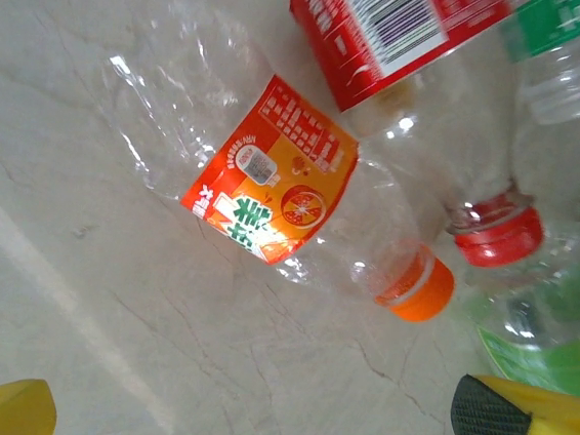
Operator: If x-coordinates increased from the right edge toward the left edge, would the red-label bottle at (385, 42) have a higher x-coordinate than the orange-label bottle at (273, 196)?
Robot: no
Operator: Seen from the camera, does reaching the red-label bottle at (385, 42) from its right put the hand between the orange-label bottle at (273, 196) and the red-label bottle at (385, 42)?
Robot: no
